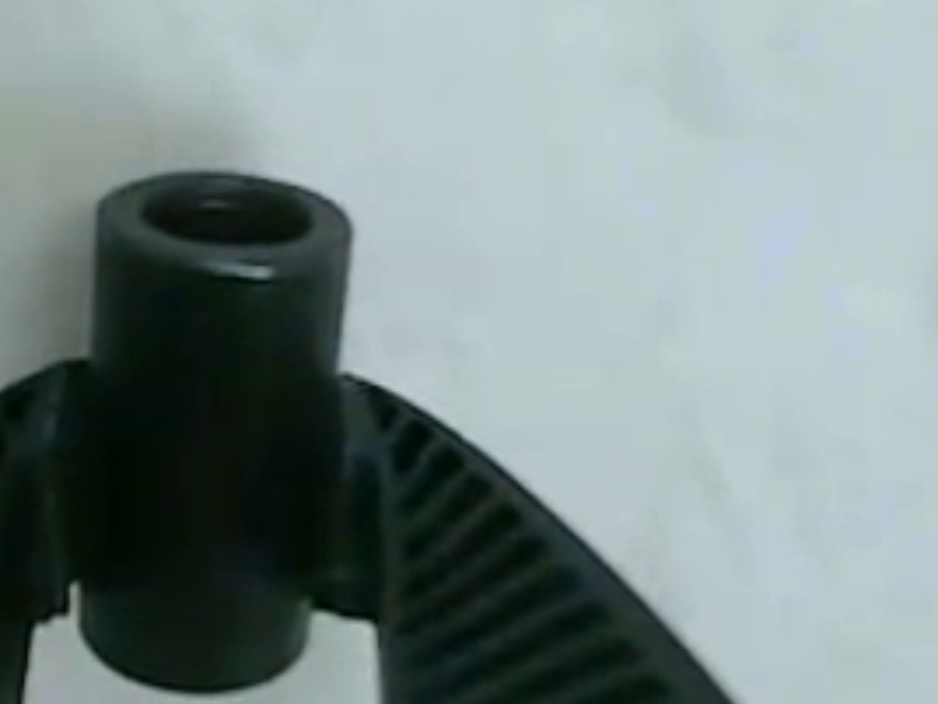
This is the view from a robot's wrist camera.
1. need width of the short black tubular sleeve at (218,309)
2.0cm
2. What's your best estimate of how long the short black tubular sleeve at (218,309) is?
4.0cm
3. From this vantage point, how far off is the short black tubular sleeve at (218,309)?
10.9cm
